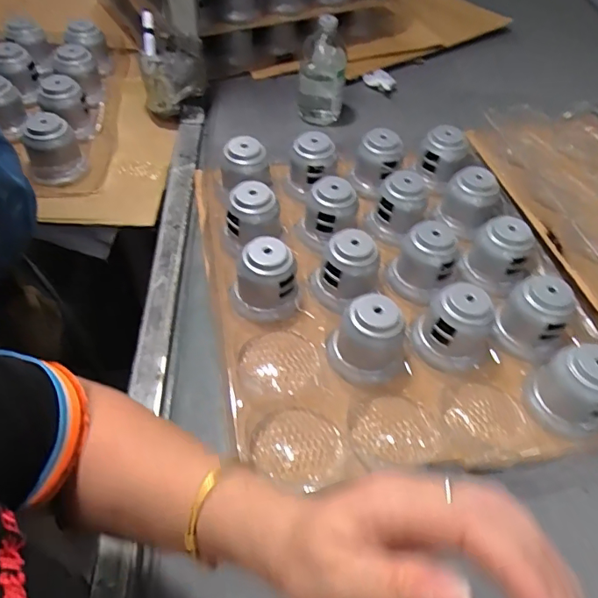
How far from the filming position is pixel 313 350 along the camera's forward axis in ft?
1.939

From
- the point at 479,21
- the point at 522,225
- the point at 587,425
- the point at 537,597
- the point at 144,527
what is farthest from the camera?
the point at 479,21

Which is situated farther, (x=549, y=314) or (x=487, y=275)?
(x=487, y=275)

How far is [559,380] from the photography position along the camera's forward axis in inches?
21.01

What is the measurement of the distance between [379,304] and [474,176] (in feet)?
0.947

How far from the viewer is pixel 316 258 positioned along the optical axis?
0.669m

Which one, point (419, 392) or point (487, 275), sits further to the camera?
point (487, 275)

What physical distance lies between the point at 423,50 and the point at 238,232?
0.734 metres

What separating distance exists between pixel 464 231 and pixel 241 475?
56.4 centimetres

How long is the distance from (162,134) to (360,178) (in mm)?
397

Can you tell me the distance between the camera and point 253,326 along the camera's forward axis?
616mm

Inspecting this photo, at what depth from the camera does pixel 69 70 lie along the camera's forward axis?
2.876ft

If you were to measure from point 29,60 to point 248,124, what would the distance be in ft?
1.311

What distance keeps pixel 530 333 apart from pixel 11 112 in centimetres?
86.9

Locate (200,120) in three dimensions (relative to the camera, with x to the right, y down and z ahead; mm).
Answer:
(-179, -323, 891)

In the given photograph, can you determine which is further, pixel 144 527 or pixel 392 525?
pixel 144 527

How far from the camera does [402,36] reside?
3.563ft

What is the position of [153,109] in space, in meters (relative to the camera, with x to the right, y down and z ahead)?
(-0.262, -0.342, 0.888)

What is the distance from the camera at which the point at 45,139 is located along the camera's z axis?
73.8cm

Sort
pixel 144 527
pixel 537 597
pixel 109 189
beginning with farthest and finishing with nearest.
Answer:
pixel 109 189 → pixel 144 527 → pixel 537 597

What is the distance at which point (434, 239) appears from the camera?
622mm

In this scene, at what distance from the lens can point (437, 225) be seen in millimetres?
623

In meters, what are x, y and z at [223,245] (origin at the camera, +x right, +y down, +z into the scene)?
(-0.102, -0.072, 0.660)
